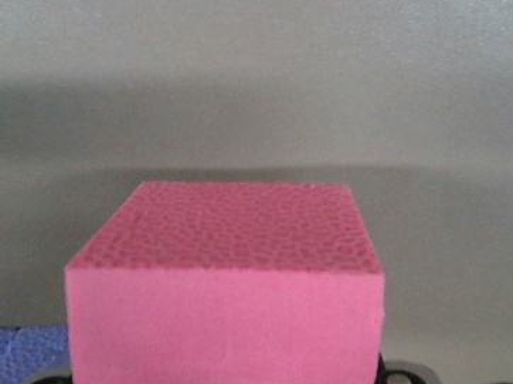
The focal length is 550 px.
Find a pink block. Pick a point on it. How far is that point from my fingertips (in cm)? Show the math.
Where the fingertips would meet: pixel (239, 328), depth ≈ 16.4 cm
Pink block: pixel (220, 295), depth ≈ 10.2 cm
Forward = object depth − fingertip depth = 10.2 − 16.4 = -6.2 cm
Right of the fingertips ≈ 0.1 cm
Down from the fingertips ≈ -2.9 cm
Straight-line distance = √(forward² + right² + down²) = √((-6.2)² + 0.1² + (-2.9)²) = 6.8 cm
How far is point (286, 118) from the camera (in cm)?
20.8
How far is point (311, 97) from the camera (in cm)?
20.7
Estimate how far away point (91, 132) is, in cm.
21.0
